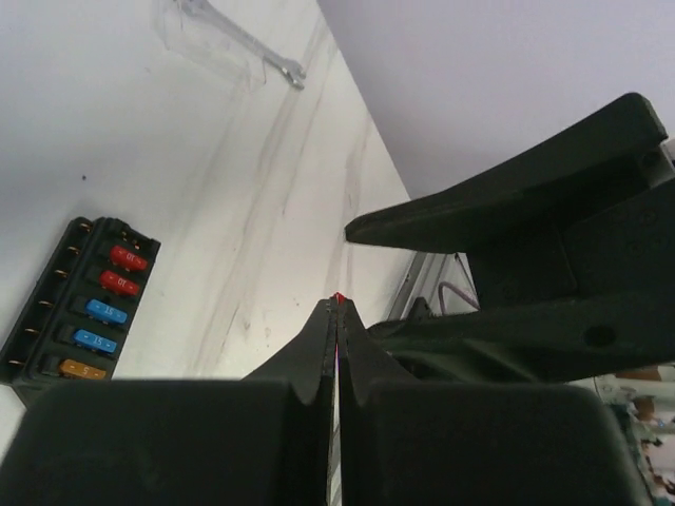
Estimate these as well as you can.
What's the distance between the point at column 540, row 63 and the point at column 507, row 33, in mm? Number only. 60
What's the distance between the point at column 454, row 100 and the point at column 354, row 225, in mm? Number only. 517
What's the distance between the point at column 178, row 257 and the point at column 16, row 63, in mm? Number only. 143
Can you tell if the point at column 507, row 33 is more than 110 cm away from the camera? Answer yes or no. No.
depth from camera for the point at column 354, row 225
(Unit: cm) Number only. 17.4
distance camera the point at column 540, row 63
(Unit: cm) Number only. 54.9
